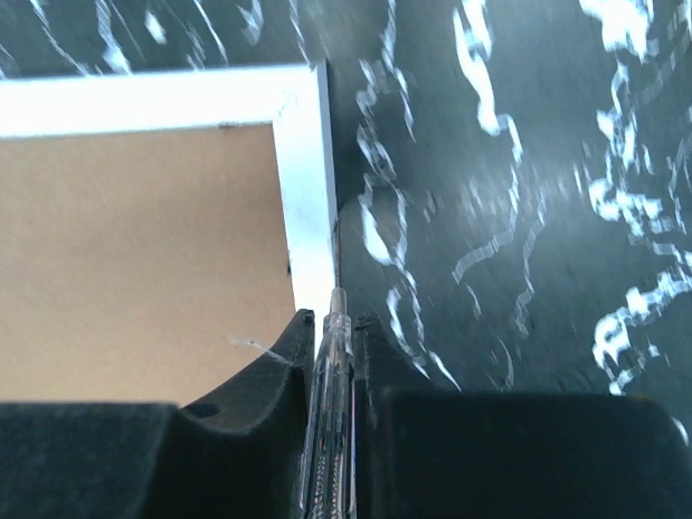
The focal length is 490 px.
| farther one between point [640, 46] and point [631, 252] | Point [631, 252] |
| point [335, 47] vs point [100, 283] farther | Point [100, 283] |
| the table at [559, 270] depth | 0.217 m |
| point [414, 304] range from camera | 0.231 m |
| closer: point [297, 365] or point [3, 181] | Point [297, 365] |
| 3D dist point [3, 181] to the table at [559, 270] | 0.240 m |
